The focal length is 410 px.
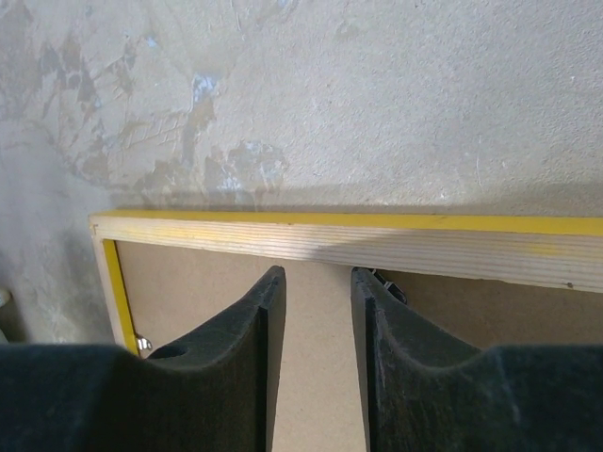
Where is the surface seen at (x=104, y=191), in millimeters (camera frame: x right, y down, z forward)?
(-138, -24, 294)

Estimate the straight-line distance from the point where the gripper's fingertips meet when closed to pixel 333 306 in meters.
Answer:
0.025

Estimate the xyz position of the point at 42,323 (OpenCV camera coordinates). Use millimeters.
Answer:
(-283, 107, 457)

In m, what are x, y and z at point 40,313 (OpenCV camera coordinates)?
(-0.285, 0.095, 0.455)

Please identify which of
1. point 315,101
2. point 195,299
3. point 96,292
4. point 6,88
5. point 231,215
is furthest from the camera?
point 6,88

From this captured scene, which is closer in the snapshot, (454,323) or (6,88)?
(454,323)

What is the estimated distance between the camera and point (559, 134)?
0.110m

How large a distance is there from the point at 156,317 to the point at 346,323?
14.8cm

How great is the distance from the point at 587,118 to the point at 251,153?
0.431 feet

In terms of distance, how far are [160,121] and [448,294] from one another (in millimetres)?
180

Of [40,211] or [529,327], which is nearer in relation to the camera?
[529,327]

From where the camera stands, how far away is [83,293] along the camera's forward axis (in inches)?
14.20

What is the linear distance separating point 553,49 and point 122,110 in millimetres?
231

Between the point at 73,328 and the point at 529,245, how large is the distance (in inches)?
16.37

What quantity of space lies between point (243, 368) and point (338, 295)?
0.314 feet

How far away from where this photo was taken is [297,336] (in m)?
0.185

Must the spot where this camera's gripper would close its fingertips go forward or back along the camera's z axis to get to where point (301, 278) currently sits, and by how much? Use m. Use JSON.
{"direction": "forward", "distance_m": 0.026}

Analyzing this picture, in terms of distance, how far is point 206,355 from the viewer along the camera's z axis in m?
0.071

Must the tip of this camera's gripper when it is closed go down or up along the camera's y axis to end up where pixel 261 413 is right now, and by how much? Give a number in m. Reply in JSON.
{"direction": "down", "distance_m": 0.024}

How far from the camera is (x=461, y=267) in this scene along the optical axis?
118mm

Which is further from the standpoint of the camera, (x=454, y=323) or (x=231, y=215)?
(x=231, y=215)

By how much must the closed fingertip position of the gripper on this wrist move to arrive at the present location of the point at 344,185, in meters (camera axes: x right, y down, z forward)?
(0.010, -0.033, 0.011)

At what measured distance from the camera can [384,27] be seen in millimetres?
136

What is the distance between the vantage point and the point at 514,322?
12.0 centimetres

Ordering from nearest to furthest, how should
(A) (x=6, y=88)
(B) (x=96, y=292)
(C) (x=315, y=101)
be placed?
(C) (x=315, y=101)
(B) (x=96, y=292)
(A) (x=6, y=88)

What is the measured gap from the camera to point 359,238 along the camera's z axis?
140mm

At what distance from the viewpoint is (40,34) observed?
0.999ft
